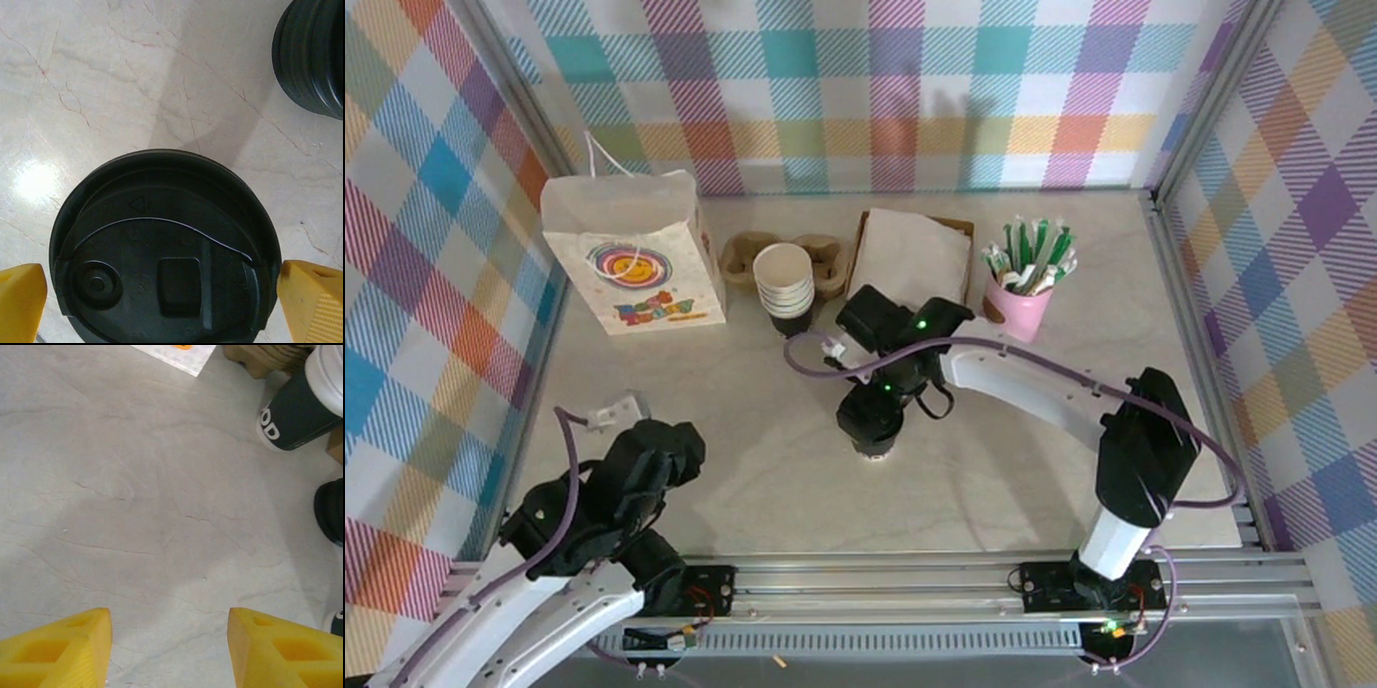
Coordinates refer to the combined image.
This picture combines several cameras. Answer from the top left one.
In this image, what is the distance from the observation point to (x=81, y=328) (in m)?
0.092

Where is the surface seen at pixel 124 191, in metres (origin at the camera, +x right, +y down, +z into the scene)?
(-0.015, 0.006, 0.090)

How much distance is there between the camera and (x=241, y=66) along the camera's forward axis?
0.197 meters

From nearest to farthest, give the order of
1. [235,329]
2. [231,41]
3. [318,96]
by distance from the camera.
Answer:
[235,329], [318,96], [231,41]

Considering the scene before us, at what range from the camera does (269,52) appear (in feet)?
0.639

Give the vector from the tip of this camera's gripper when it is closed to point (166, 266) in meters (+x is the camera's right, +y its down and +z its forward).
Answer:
(0.002, -0.005, -0.004)

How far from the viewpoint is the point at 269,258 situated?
0.329 feet

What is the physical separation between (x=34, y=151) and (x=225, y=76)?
15.4 centimetres

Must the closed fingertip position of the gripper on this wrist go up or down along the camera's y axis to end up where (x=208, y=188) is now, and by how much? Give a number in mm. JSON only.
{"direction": "up", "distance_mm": 30}

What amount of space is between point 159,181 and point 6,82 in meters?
0.182

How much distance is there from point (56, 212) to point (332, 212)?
0.211 metres

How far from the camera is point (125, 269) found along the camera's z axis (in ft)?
0.291

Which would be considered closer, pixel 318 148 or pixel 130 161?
pixel 130 161

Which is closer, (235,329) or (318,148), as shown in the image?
(235,329)

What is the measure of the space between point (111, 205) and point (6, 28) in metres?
0.192

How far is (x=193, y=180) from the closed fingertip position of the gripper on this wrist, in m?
0.034

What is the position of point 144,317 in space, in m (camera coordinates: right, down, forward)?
(-0.009, 0.047, 0.090)

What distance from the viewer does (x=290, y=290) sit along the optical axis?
0.088 meters

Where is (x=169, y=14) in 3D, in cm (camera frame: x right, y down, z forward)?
(-0.1, -10.9, 19.4)

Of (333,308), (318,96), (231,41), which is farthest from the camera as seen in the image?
(231,41)

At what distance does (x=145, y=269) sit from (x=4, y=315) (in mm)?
40

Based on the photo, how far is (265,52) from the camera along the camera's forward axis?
0.639ft

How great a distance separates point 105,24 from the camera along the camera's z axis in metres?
0.197

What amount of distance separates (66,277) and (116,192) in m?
0.032

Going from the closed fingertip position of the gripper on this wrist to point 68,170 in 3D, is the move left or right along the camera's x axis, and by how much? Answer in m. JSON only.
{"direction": "left", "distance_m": 0.077}

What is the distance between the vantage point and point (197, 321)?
89 millimetres
